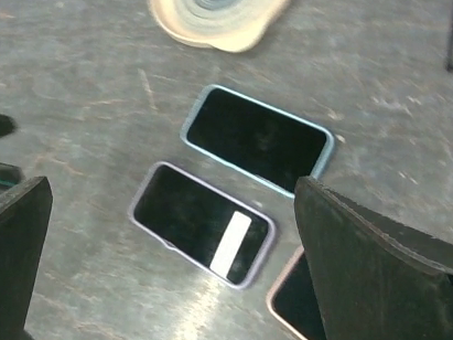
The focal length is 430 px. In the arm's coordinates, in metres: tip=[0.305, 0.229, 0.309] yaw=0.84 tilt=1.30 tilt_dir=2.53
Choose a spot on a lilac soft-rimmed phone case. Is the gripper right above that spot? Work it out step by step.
Lilac soft-rimmed phone case: at (269, 240)
Spot straight below the gripper: (297, 265)
Gap right in the image: about -0.023 m
Gap up in the image: about 0.025 m
Image right, in the arm's axes = (cos(yaw), sin(yaw)) = (cos(0.84), sin(0.84)) = (0.667, 0.745)
Image up, in the arm's axes = (-sin(yaw), cos(yaw)) = (-0.745, 0.667)
Move = gap right * image right + gap up * image up = -0.023 * (0.667, 0.745) + 0.025 * (-0.745, 0.667) = (-0.034, 0.000) m
New position = tip + move = (0.305, 0.229) + (-0.034, 0.000) = (0.271, 0.229) m
Length of the move = sqrt((-0.034)^2 + 0.000^2) = 0.034 m
Lined up (within 0.02 m)? 0.034 >= 0.02, so no
